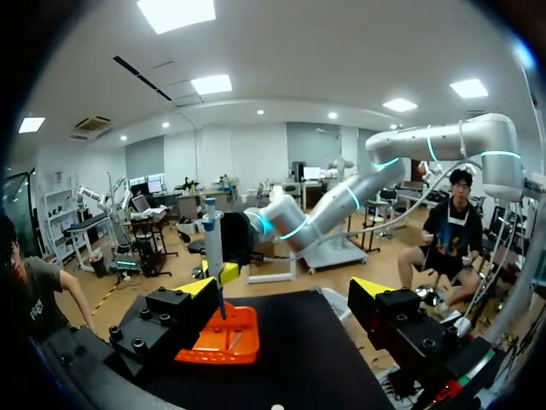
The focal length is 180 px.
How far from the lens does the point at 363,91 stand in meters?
2.592

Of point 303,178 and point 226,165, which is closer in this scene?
point 226,165

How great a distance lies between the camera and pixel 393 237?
280.0 cm

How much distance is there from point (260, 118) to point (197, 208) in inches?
107.99

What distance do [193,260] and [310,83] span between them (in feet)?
11.080

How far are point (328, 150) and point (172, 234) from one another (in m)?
4.802

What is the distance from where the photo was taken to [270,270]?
2076mm

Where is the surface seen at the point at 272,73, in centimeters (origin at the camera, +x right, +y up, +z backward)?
(-13.4, 209.9, -211.4)

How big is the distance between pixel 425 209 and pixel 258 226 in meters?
5.984

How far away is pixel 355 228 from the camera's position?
3187 millimetres

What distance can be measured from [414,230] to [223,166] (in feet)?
15.874

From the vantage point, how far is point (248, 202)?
82.30 inches

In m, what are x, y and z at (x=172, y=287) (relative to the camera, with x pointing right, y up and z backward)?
(-1.226, -0.834, -1.654)

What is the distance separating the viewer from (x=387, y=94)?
2478mm

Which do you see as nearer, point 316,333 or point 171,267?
point 316,333

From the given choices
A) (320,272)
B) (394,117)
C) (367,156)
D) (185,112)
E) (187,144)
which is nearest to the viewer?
(320,272)

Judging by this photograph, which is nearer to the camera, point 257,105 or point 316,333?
point 316,333

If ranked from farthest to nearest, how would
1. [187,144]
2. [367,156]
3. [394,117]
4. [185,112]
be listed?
[367,156]
[187,144]
[394,117]
[185,112]

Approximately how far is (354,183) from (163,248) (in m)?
3.008

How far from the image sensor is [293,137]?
4928 millimetres

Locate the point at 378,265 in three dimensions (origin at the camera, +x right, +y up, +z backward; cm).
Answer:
(122.4, -65.5, -199.7)

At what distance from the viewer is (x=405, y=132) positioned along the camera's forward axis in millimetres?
378

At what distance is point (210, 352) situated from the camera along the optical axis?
259 mm
